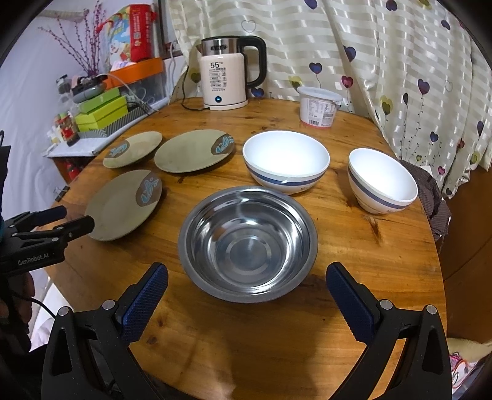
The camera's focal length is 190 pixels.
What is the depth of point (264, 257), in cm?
19.7
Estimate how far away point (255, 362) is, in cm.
12.6
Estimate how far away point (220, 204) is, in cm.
20.7
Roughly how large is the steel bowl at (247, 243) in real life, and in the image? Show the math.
True size: about 12.8 cm
Opposite edges: (177, 242), (317, 246)
Size in the image = sqrt((317 - 177)^2 + (246 - 242)^2) = 140 px
